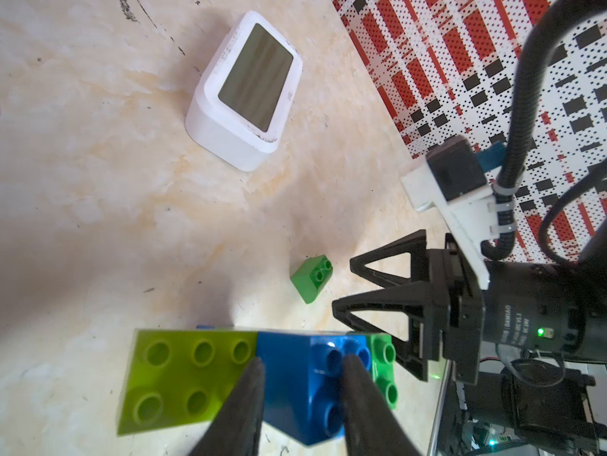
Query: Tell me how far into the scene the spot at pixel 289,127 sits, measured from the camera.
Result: 12.2 in.
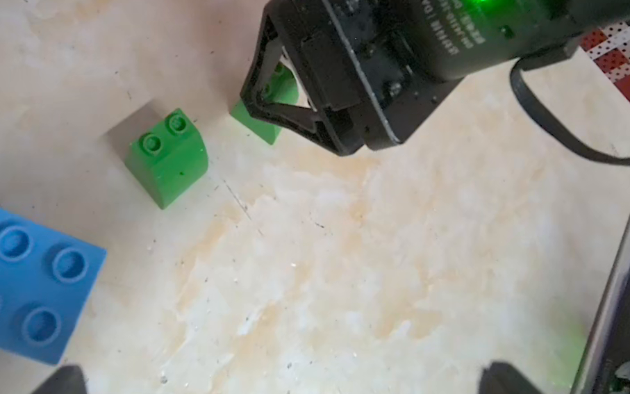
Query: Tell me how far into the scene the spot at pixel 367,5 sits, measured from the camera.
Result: 6.4 in.
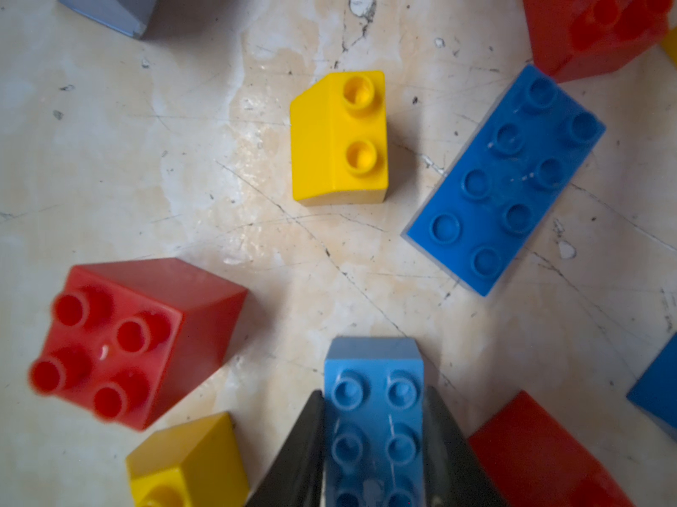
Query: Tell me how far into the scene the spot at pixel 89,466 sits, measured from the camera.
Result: 4.8 in.
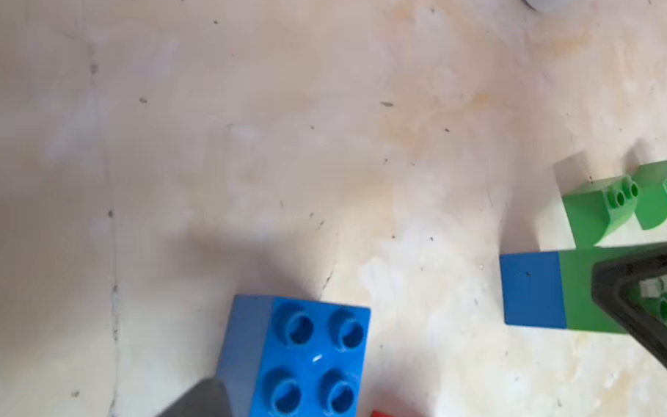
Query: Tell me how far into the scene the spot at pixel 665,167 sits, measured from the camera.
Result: 11.2 in.
